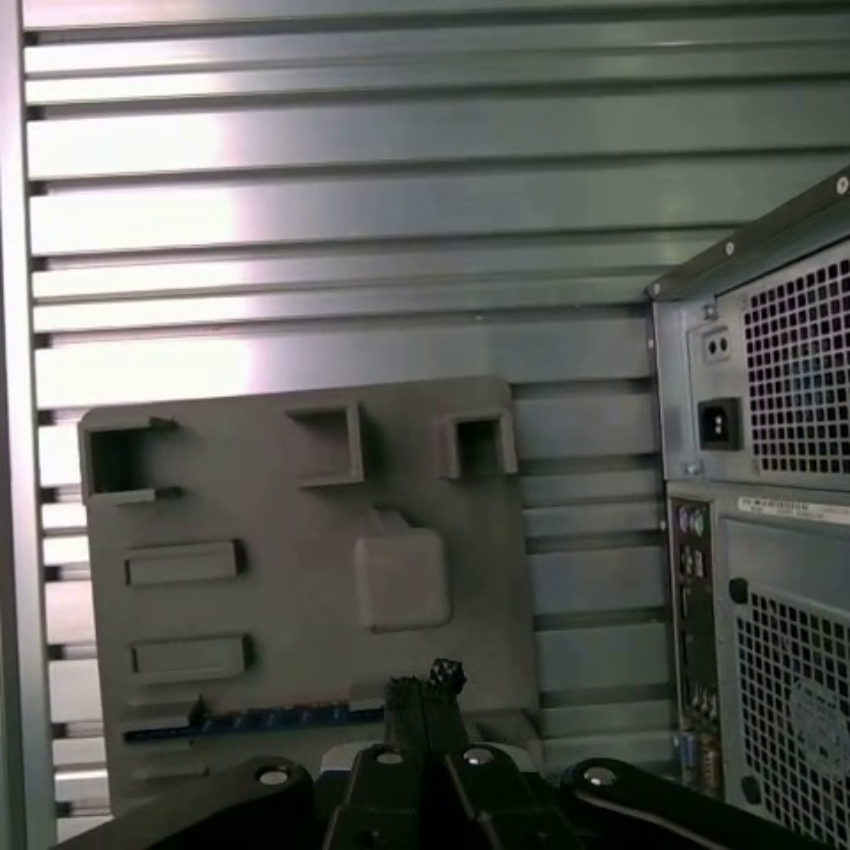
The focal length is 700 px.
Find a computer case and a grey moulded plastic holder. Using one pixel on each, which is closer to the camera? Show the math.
Computer case: at (801, 332), depth ≈ 26.1 cm
Grey moulded plastic holder: at (114, 443), depth ≈ 33.6 cm
Compare the depths: 26.1 < 33.6
Closer: computer case
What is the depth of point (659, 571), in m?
0.362
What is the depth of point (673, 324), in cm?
35.5
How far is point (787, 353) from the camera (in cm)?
27.4
